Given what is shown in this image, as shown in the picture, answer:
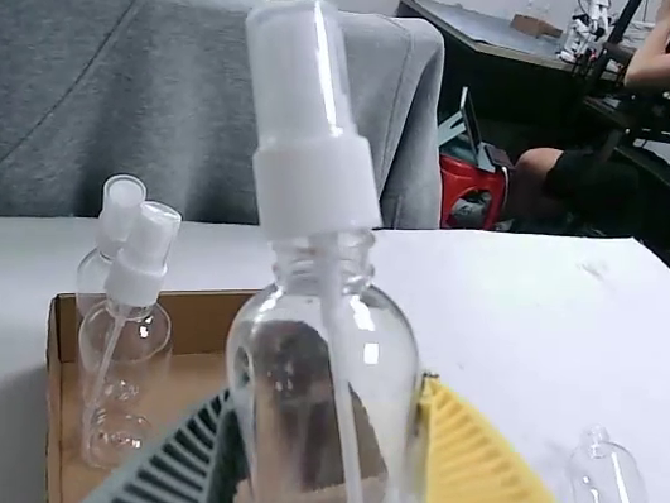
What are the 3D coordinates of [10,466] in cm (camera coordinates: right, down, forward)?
(-18.5, 12.3, 31.7)

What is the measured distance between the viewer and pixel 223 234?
1.888ft

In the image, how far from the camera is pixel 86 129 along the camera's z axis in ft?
1.660

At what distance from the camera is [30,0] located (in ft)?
1.455

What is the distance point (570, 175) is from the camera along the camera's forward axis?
1577 mm

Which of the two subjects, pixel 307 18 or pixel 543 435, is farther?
pixel 543 435

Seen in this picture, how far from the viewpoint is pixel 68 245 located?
489mm

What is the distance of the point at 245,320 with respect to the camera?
11.1 centimetres

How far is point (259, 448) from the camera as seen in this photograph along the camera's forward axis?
0.111m

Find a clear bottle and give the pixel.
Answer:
(321, 398)

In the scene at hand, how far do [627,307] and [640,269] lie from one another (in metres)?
0.103

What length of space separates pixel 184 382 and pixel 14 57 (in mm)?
302

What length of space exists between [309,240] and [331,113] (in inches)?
0.88

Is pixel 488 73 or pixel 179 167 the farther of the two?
pixel 488 73

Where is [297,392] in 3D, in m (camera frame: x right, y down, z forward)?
(-0.007, 0.026, 0.105)

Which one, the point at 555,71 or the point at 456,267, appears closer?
the point at 456,267

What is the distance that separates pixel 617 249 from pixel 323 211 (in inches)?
28.79

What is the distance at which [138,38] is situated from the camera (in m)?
0.478
